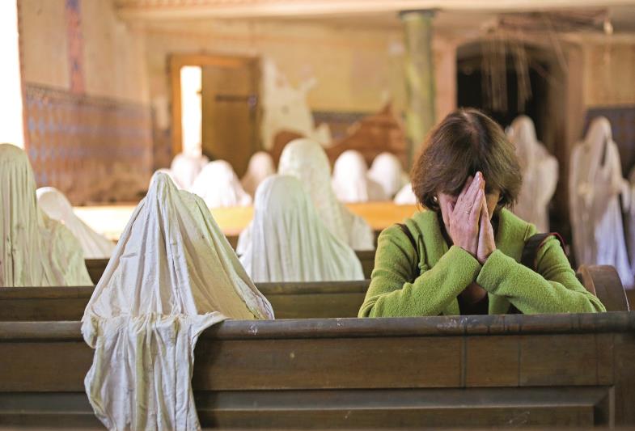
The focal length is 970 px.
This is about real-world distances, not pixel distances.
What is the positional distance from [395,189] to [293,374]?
363 inches

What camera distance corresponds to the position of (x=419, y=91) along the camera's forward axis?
11.4 m

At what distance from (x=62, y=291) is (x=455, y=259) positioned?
2.13 meters

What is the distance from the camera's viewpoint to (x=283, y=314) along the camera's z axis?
4.42m

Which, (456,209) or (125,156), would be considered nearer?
(456,209)

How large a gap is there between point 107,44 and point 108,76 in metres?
0.36

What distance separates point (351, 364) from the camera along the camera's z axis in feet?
9.25

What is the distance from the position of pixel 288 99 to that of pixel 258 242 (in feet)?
28.3

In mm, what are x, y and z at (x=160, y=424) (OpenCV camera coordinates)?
(-457, 610, 2826)

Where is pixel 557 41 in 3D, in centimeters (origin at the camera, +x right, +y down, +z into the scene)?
(372, -269, 1501)

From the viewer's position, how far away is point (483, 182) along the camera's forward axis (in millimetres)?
2672

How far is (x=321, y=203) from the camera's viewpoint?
7.17 m

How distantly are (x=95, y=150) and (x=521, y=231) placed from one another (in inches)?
320

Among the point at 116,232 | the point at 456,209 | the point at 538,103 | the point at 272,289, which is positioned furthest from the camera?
the point at 538,103

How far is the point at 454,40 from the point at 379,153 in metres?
2.23

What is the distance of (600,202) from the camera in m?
12.1

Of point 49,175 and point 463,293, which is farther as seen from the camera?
point 49,175

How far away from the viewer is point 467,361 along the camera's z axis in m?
2.81

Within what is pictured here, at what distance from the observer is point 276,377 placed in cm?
285

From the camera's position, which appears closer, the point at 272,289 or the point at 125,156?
the point at 272,289

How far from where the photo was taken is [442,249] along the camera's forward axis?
9.40 ft

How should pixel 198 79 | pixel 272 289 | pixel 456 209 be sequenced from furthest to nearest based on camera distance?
pixel 198 79 > pixel 272 289 > pixel 456 209

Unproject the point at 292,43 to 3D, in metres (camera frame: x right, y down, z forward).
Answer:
(-0.36, -2.49, 14.02)
